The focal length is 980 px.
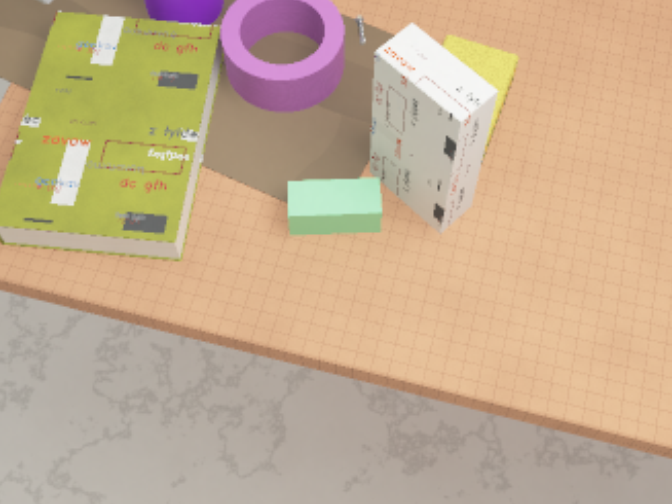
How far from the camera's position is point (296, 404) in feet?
5.219

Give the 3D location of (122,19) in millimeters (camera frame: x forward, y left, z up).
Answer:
(890, 194, 211)

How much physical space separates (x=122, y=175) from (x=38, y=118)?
3.80 inches

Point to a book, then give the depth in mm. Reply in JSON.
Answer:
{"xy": [112, 138], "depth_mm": 832}

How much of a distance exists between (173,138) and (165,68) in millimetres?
75

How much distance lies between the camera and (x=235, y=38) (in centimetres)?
86.3

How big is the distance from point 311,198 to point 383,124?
0.285ft

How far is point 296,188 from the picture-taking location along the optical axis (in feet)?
2.655

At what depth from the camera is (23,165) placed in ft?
2.691

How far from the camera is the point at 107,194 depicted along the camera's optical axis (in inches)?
31.79

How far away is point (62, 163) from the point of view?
82.1cm

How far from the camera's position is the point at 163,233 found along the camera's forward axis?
79.1 cm

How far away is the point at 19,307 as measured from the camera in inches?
65.81

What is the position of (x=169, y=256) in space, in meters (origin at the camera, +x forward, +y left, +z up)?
(0.816, 0.138, -0.003)
